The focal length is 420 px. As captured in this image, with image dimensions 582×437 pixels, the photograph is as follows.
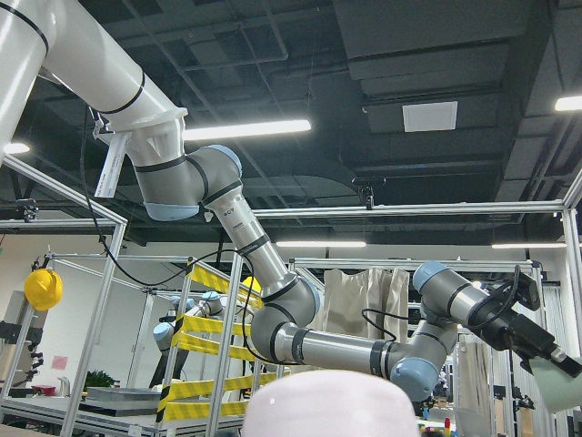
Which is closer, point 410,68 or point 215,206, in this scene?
point 215,206

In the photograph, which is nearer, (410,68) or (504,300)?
(504,300)

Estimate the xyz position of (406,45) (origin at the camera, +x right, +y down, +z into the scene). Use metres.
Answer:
(0.885, -1.319, 3.242)

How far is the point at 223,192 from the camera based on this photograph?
3.297 feet

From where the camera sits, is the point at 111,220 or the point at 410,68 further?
the point at 410,68

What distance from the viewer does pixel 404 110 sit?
4.424m

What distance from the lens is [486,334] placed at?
0.712 metres

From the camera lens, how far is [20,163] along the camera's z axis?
1.484 m

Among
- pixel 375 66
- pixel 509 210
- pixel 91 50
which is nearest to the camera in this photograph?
pixel 91 50

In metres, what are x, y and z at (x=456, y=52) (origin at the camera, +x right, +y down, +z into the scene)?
(1.419, -1.426, 3.638)

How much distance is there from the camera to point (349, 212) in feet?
5.199

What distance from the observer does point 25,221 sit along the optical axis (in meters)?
2.171

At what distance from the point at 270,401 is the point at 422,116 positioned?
15.363 feet

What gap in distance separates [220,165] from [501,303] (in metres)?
0.662

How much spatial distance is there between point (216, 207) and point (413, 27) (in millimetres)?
2668

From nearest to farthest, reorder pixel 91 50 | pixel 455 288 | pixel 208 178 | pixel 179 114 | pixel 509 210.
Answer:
pixel 91 50, pixel 455 288, pixel 179 114, pixel 208 178, pixel 509 210

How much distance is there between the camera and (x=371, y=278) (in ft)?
6.801

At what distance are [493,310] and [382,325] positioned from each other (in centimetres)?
131.0

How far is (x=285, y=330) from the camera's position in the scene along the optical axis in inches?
35.67

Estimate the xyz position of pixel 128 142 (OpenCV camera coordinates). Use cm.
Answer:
(-33.6, -15.3, 86.5)

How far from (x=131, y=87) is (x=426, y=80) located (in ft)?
12.492

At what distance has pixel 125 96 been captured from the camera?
0.796 meters

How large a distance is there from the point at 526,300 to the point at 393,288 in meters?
1.271
